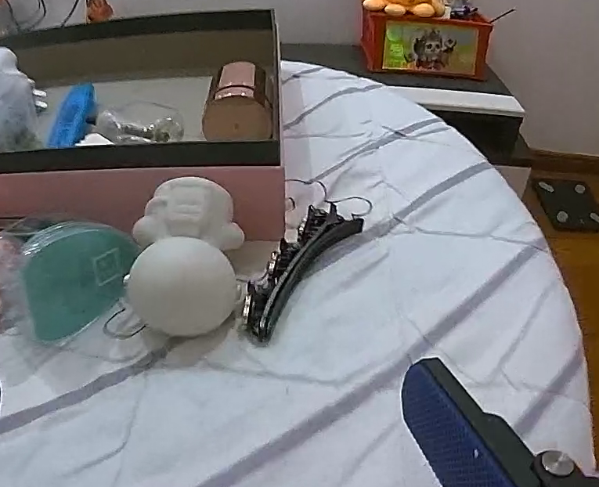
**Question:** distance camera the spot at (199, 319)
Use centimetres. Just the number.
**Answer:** 20.0

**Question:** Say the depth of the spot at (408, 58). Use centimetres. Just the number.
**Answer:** 116.0

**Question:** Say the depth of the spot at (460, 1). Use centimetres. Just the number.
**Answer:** 118.1

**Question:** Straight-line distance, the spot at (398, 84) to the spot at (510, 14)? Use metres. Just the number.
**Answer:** 0.524

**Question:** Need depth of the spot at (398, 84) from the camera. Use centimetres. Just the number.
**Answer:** 113.8

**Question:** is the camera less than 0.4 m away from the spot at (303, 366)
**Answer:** yes

